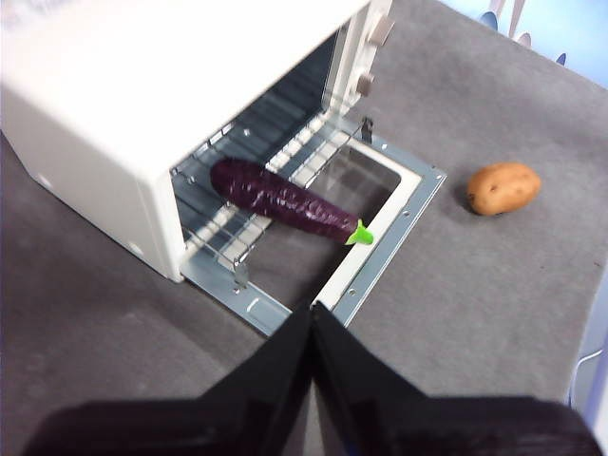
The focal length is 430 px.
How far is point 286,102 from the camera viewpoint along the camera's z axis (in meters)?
0.562

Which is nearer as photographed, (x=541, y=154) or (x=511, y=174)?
(x=511, y=174)

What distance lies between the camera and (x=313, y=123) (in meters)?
0.534

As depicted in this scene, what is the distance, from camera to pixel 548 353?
0.475 m

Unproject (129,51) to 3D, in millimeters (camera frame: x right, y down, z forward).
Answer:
(-136, -132, 325)

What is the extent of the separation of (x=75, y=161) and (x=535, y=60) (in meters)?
0.745

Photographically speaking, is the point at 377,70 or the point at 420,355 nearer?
the point at 420,355

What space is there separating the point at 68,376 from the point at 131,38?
29.7 centimetres

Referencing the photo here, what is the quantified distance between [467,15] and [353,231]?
0.594 meters

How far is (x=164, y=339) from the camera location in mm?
421

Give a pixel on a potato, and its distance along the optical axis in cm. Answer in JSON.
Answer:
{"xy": [502, 187], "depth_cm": 52.0}

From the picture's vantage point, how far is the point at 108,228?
41.9 centimetres

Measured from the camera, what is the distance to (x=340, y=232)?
0.415 m

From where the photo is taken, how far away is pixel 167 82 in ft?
1.031

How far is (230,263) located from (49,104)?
200mm

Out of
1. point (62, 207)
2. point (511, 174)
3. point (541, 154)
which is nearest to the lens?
point (62, 207)

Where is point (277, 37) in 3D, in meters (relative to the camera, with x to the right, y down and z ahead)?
(-0.028, -0.158, 0.358)

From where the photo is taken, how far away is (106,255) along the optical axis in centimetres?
45.7
